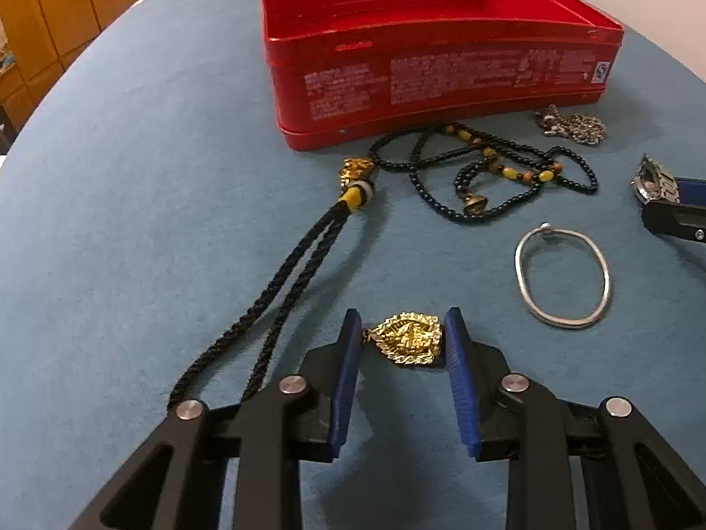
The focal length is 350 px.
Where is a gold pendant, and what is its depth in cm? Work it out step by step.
Location: (408, 341)
Edge pixels: (402, 366), (404, 312)
Size in the image = √((404 − 402)² + (366 − 312)²) = 54 px
Physical size ≈ 2.0 cm
Distance = focal length × physical size ÷ size in the image = 350 × 2.0 ÷ 54 = 13.0 cm
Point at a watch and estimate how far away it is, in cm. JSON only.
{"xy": [651, 179], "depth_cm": 16.7}
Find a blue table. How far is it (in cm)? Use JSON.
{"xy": [118, 183], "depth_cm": 17.0}
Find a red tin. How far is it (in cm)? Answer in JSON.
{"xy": [441, 86], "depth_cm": 18.2}
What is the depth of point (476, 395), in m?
0.074
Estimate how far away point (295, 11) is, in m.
0.295
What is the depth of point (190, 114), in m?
0.210
